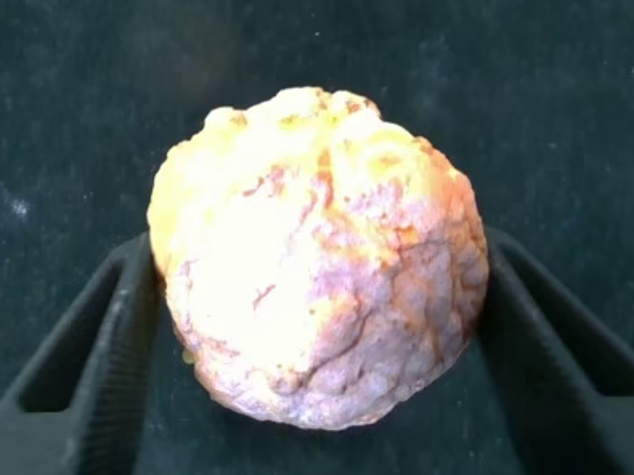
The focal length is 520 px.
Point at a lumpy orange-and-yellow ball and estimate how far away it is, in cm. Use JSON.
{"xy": [317, 225], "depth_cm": 8.8}
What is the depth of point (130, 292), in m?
0.10
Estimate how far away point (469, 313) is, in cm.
10.2
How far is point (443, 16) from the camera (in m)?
0.16
